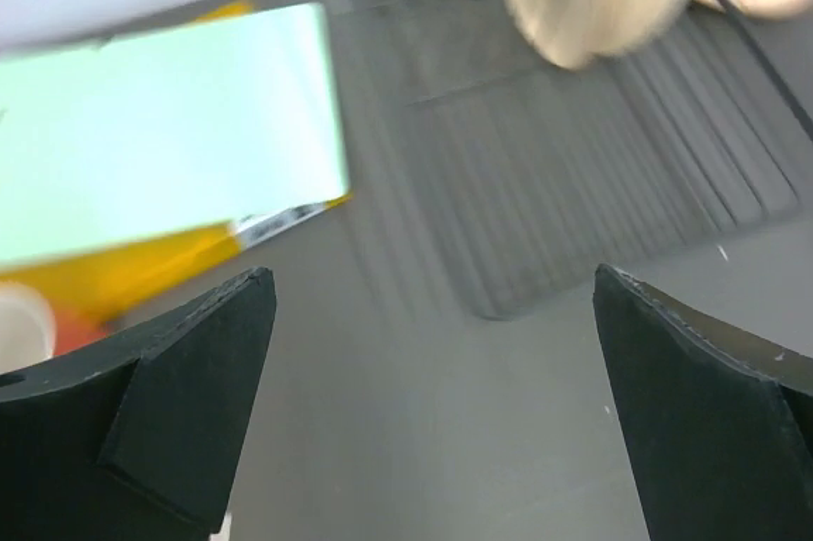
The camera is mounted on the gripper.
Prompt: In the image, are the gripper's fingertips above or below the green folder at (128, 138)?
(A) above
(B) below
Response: (B)

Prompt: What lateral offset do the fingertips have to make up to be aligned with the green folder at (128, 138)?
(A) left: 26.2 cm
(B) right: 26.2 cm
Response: (A)

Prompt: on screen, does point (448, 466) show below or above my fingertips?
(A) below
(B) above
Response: (A)

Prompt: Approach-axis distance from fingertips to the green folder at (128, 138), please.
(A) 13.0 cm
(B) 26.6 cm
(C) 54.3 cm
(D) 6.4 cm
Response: (B)

